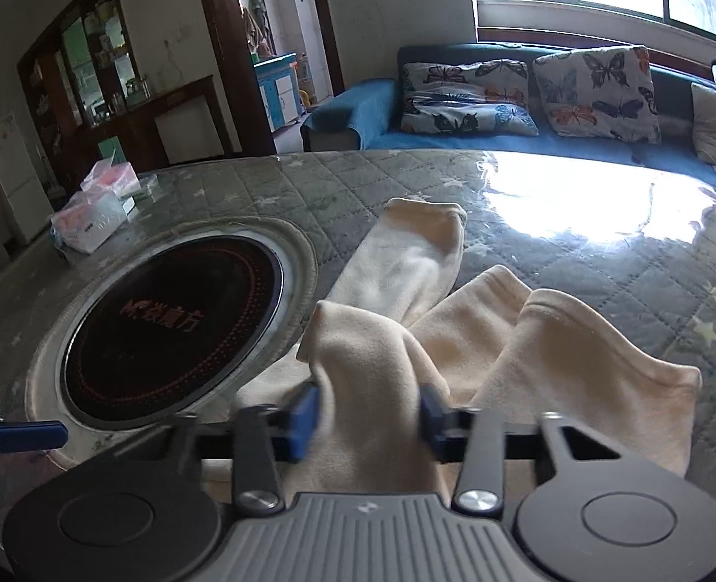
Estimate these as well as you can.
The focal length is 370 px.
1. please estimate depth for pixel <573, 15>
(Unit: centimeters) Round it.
Approx. 158 cm.
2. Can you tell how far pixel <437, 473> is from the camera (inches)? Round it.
Approx. 5 in.
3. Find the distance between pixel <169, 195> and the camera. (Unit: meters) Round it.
Approx. 0.53 m.
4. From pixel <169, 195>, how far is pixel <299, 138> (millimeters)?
Approx. 2538 mm.
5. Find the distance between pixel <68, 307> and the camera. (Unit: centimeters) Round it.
Approx. 34 cm.
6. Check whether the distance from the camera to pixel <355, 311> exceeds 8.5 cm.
Yes.
